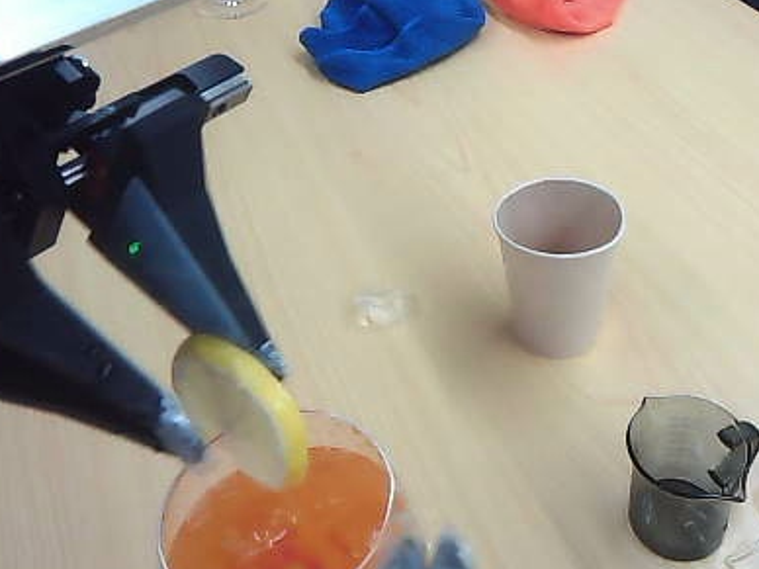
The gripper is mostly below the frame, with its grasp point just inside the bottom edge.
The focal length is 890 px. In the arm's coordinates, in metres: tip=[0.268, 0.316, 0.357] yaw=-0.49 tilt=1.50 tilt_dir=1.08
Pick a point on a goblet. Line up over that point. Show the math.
Goblet: pixel (270, 544)
Spot straight below the gripper: below the picture
Error right in the picture ≈ -0.061 m
Error up in the picture ≈ 0.097 m
Picture right, in the arm's axes = (cos(yaw), sin(yaw)) = (cos(-0.49), sin(-0.49)) = (0.882, -0.471)
Picture up, in the arm's axes = (-sin(yaw), cos(yaw)) = (0.471, 0.882)
Move = error right × picture right + error up × picture up = -0.061 × (0.882, -0.471) + 0.097 × (0.471, 0.882) = (-0.008, 0.114) m
Goal = tip + move = (0.268, 0.316) + (-0.008, 0.114) = (0.260, 0.430) m
Distance to move = √((-0.008)² + 0.114²) = 0.114 m
Lined up already (within 0.02 m)? 0.114 ≥ 0.02, so no
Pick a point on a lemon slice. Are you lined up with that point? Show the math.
Lemon slice: pixel (245, 413)
Spot straight below the gripper: below the picture
Error right in the picture ≈ -0.067 m
Error up in the picture ≈ 0.113 m
Picture right, in the arm's axes = (cos(yaw), sin(yaw)) = (cos(-0.49), sin(-0.49)) = (0.882, -0.471)
Picture up, in the arm's axes = (-sin(yaw), cos(yaw)) = (0.471, 0.882)
Move = error right × picture right + error up × picture up = -0.067 × (0.882, -0.471) + 0.113 × (0.471, 0.882) = (-0.006, 0.131) m
Goal = tip + move = (0.268, 0.316) + (-0.006, 0.131) = (0.262, 0.447) m
Distance to move = √((-0.006)² + 0.131²) = 0.131 m
Lined up (within 0.02 m)? 0.131 ≥ 0.02, so no
